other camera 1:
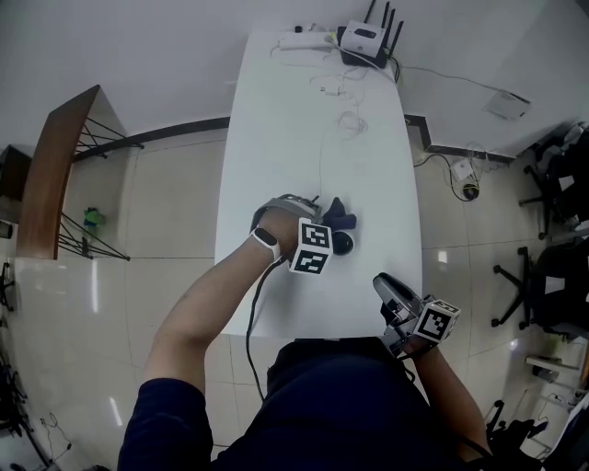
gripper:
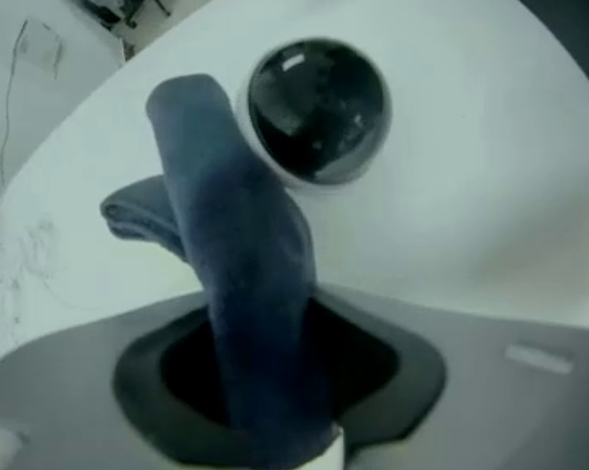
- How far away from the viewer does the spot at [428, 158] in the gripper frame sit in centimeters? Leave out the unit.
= 15.1
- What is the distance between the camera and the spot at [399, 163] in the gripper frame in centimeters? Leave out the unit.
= 15.4
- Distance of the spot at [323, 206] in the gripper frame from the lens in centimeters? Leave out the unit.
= 16.2
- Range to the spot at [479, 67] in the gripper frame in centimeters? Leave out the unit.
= 14.1
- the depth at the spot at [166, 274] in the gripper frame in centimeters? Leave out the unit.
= 18.3
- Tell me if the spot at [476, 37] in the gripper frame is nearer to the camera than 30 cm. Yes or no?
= Yes
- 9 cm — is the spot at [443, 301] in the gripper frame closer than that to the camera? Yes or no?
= No
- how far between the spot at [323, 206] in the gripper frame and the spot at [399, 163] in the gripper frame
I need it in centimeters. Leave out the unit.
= 5.9
